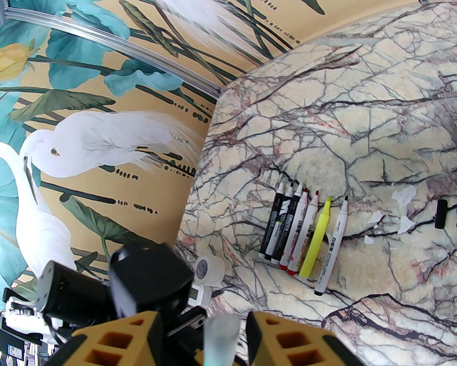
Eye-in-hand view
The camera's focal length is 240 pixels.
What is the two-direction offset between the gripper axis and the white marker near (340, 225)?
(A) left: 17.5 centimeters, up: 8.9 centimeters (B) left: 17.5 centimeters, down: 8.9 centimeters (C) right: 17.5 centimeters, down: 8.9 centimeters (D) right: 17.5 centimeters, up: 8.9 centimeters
(C) right: 17.5 centimeters, down: 8.9 centimeters
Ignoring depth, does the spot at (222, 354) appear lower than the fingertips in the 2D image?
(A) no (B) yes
(B) yes
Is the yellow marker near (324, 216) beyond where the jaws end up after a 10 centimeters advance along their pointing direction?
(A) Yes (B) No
(A) Yes
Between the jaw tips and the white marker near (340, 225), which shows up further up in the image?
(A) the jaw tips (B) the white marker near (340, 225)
(B) the white marker near (340, 225)
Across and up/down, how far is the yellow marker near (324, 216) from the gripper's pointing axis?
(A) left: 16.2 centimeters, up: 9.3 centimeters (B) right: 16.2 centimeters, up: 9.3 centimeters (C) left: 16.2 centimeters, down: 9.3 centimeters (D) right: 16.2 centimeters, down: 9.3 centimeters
(D) right: 16.2 centimeters, down: 9.3 centimeters
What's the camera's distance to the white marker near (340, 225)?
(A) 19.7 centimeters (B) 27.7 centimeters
(B) 27.7 centimeters
